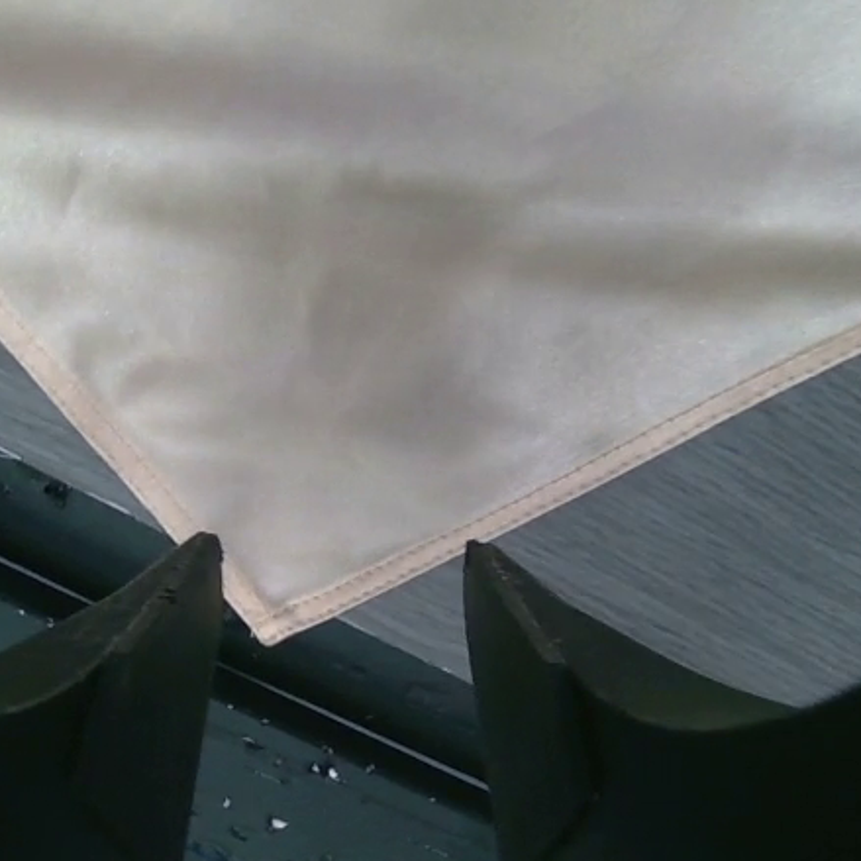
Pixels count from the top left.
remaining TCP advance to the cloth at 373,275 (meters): 0.050
